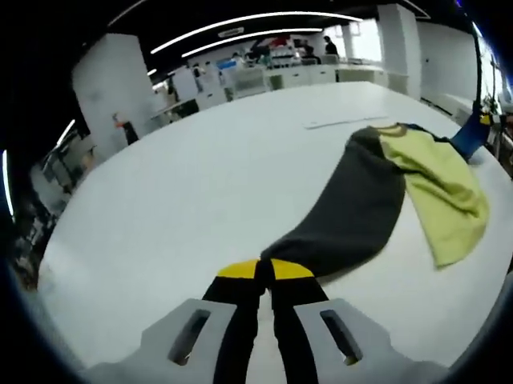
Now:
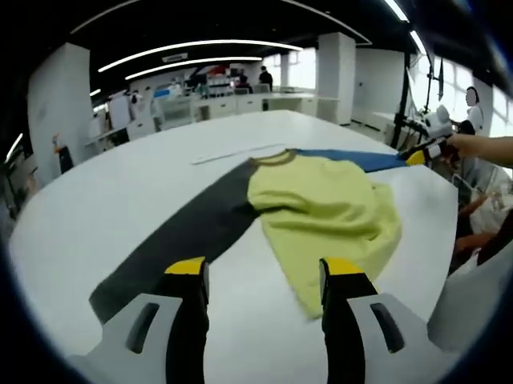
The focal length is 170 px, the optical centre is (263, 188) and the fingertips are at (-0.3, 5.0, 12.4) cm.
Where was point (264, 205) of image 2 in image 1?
[405, 168]
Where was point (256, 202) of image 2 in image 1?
[399, 165]
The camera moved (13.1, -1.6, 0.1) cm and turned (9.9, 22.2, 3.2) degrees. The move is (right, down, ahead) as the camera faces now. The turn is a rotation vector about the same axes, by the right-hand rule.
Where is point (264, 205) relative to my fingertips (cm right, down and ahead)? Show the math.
Match in image 1: (405, 168)
Lens distortion: too large to triangulate
Depth by eye ≈ 27.2 cm
Right of the camera = (x - centre x) * depth / focal length = (264 - 263) * 27.2 / 170 = 0.2 cm
Down from the camera = (y - centre y) * depth / focal length = (205 - 188) * 27.2 / 170 = 2.7 cm
From the fingertips = (right, down, depth) - fingertips = (0.2, 2.7, 27.2) - (-0.3, 5.0, 12.4) = (0.5, -2.3, 14.8) cm
Between the fingers? no
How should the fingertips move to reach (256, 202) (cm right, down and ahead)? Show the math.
Match in image 1: (399, 165)
Lens distortion: too large to triangulate
Depth by eye ≈ 28.3 cm
Right of the camera = (x - centre x) * depth / focal length = (256 - 263) * 28.3 / 170 = -1.2 cm
Down from the camera = (y - centre y) * depth / focal length = (202 - 188) * 28.3 / 170 = 2.3 cm
From the fingertips = (right, down, depth) - fingertips = (-1.2, 2.3, 28.3) - (-0.3, 5.0, 12.4) = (-0.9, -2.7, 15.9) cm
Between the fingers? no
